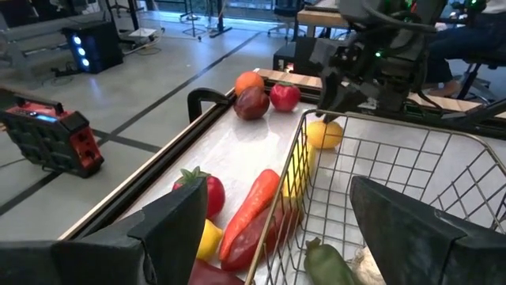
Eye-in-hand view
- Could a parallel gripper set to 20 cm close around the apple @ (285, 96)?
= yes
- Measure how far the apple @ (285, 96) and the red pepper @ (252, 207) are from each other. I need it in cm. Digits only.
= 30.7
